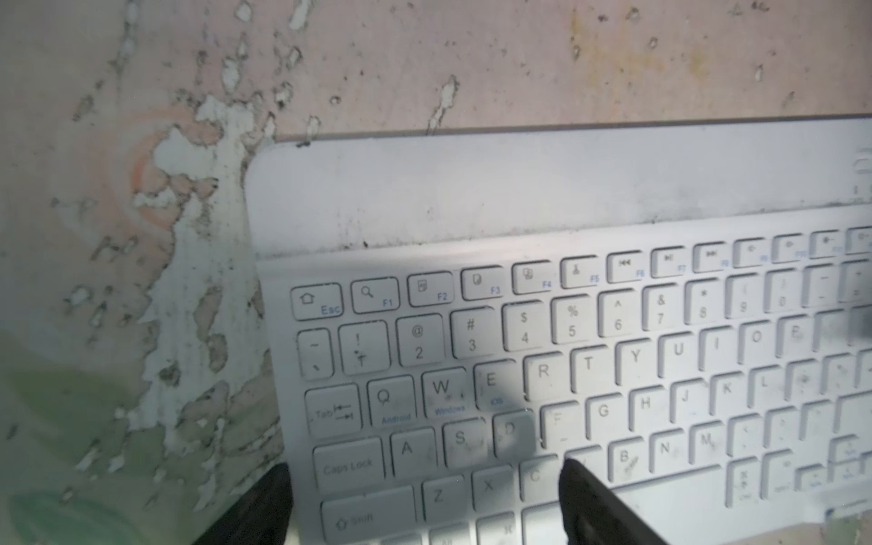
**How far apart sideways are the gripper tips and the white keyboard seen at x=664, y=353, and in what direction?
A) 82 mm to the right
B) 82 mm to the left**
A) 82 mm to the right

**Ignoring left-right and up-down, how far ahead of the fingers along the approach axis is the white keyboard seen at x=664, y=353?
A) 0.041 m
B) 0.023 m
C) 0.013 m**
B) 0.023 m

